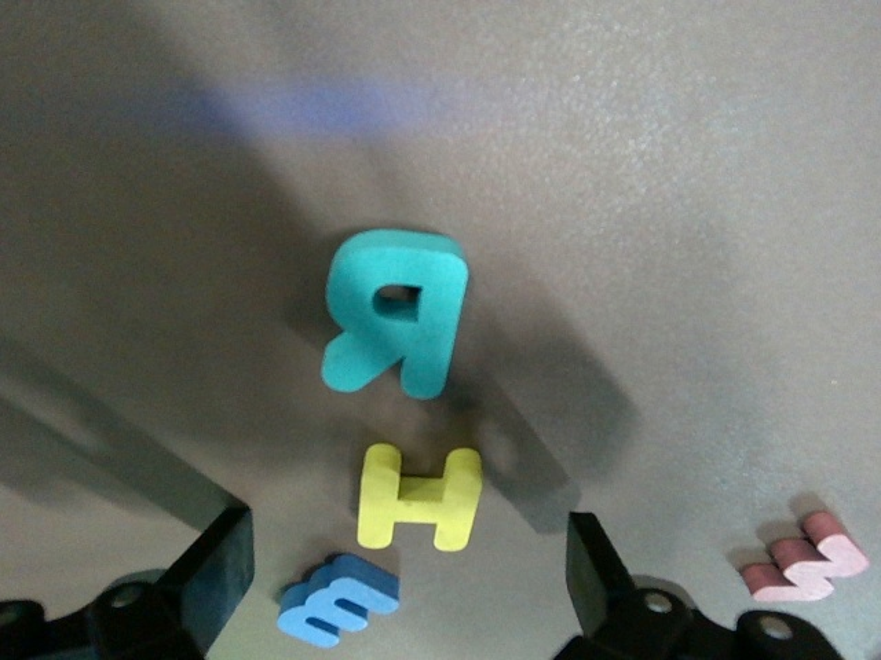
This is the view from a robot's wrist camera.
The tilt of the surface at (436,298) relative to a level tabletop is 1 degree.
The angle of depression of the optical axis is 57 degrees.
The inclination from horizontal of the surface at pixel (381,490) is 7 degrees.
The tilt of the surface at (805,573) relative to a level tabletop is 2 degrees.
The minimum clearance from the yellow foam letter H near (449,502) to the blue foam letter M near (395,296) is 2 cm.
